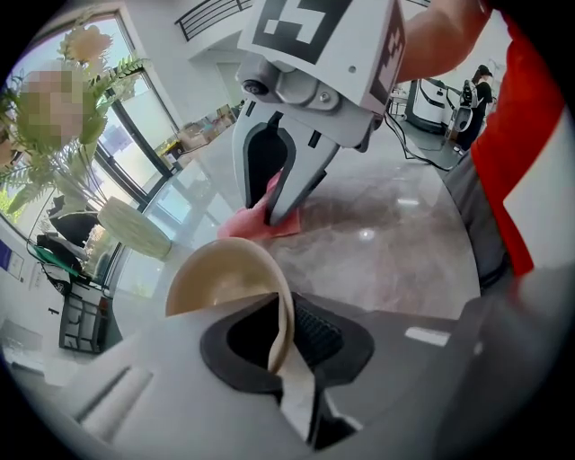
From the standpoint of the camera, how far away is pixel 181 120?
211.7 centimetres

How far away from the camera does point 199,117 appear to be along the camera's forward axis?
2.503 meters

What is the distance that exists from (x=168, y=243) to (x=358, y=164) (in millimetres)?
368

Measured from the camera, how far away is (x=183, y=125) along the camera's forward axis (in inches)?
87.22

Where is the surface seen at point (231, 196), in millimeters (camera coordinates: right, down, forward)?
(-101, -60, 250)

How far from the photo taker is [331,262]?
5.35 inches

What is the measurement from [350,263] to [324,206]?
85mm

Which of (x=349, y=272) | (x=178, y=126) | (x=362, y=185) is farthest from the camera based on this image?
(x=178, y=126)

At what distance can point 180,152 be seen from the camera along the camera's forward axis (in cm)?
233.7

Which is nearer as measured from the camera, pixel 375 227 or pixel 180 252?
pixel 375 227

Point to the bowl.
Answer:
(221, 275)

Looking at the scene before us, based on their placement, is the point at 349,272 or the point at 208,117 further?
the point at 208,117

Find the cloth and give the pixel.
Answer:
[240, 225]

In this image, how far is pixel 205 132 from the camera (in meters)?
2.209

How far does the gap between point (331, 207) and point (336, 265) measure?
79 mm

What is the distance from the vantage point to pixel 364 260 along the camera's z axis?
127 millimetres

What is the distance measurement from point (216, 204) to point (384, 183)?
293 millimetres

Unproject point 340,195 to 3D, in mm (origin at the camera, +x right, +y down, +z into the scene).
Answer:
(83, -46, 184)

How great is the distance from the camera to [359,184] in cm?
18.6
